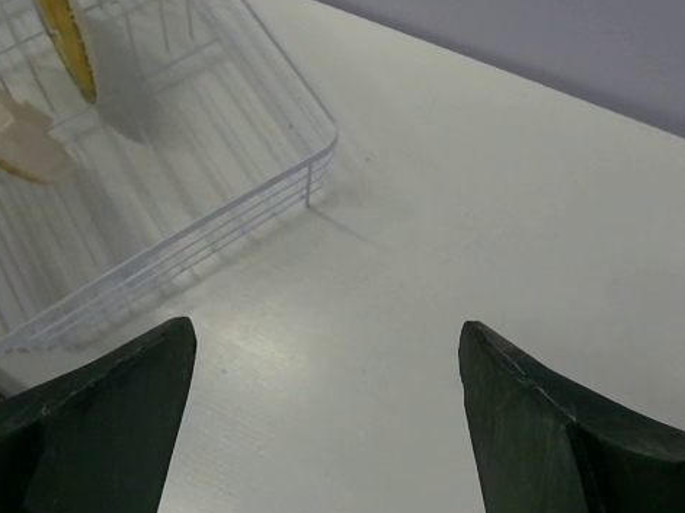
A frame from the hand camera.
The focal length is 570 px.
How much further from the camera does point (375, 7) appear to be than point (6, 365), in millimeters? A rough figure will do.
About 89mm.
Give me the direct distance from point (263, 28) to point (338, 217). [millimeters] A rough figure will do.
About 219mm.
Compute the depth of point (330, 294) in camera coordinates. [millimeters] A rough figure will do.
About 496mm.
Compute the depth of point (338, 217) in camera coordinates. [millimeters] A rough figure will do.
About 519mm.
Taking depth into account, what's the distance between point (476, 192) and point (330, 294), in millimeters? A rough figure will do.
About 163mm.
